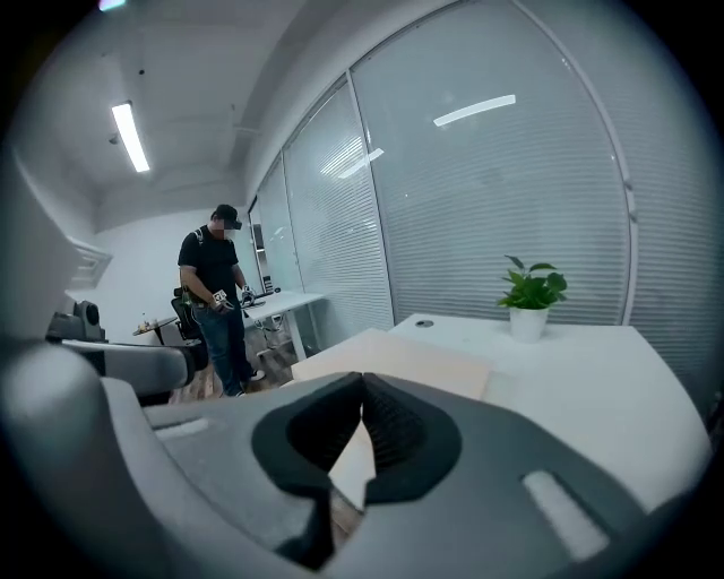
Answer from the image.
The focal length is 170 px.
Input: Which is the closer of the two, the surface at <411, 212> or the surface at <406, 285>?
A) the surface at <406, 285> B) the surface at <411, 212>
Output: B
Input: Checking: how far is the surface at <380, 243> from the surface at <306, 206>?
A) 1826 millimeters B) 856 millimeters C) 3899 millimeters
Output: B
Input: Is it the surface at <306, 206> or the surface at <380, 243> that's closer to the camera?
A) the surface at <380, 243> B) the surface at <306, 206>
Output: A
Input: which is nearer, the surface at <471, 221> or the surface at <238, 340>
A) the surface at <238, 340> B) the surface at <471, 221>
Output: B
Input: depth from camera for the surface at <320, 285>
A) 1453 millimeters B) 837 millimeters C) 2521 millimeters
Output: A
